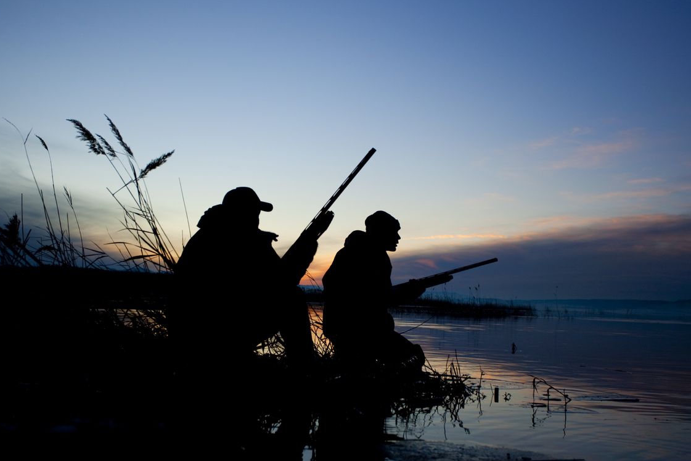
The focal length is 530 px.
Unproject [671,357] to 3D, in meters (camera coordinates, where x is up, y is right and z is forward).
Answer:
(-3.05, 7.87, 12.88)

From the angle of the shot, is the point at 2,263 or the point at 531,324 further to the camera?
the point at 531,324

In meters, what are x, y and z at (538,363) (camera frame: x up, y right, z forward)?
(-2.60, 3.78, 10.42)

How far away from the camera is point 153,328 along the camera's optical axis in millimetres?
4909

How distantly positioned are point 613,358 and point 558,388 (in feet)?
19.2

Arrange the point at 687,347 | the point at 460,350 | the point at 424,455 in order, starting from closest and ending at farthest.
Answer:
the point at 424,455
the point at 460,350
the point at 687,347

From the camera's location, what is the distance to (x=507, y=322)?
27.7 m

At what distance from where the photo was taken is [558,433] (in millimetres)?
4266

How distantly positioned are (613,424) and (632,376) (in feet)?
16.0

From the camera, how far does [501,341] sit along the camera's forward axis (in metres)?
15.4

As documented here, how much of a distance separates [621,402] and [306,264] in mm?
4146

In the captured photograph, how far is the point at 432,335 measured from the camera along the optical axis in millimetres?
16388

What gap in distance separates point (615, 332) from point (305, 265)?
21751 millimetres

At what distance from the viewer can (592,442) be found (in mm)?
3980

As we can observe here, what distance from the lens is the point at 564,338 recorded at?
17823 millimetres

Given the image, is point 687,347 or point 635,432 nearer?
point 635,432

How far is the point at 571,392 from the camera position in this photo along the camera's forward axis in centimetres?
683

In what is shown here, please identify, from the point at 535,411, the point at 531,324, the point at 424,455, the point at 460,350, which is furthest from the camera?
the point at 531,324

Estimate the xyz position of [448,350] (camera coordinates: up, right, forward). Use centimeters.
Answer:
(-266, 227, 1169)

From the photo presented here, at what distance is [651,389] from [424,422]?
4.70 m

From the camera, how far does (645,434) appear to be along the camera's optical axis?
173 inches

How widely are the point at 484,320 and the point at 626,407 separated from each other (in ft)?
75.9
